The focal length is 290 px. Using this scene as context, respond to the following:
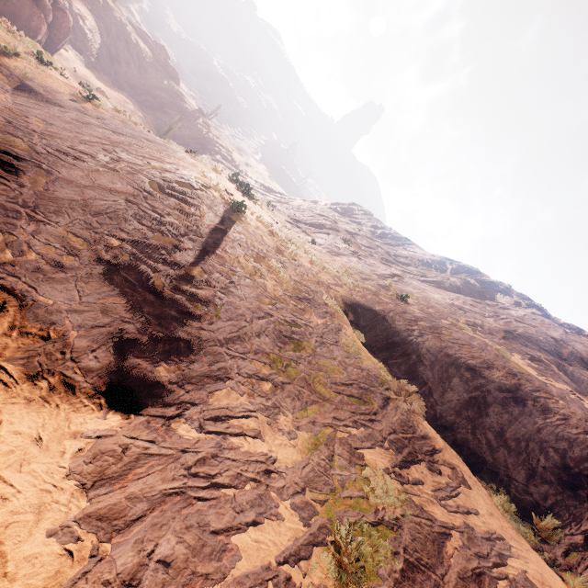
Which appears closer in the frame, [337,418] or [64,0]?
[337,418]

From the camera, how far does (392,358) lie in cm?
1071

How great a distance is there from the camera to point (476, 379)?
10344 millimetres

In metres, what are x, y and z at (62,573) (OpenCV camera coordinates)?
(-2.14, 2.59, 2.72)

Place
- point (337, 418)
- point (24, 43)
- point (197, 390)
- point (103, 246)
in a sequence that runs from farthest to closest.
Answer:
point (24, 43), point (337, 418), point (103, 246), point (197, 390)

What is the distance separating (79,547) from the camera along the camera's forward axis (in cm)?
294

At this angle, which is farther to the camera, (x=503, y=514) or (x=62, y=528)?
(x=503, y=514)

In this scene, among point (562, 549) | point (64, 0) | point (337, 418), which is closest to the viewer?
point (337, 418)

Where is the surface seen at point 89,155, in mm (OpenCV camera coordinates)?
(-5046, -3413, 7258)

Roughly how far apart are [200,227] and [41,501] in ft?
20.3

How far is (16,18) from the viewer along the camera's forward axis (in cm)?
2142

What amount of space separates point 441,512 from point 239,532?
391 centimetres

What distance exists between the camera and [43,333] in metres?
4.38

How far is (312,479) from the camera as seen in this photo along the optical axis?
4.71 m

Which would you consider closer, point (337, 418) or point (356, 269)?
point (337, 418)

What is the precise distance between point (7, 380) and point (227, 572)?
3.57 meters

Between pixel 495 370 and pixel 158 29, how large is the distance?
102 meters

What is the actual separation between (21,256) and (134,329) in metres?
2.03

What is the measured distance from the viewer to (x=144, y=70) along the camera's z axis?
164 feet

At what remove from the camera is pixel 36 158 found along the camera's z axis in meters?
6.14

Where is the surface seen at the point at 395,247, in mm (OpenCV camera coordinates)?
(13521, -6179, 39156)

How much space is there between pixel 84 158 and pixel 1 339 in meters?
5.04

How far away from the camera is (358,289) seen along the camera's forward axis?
13031 millimetres
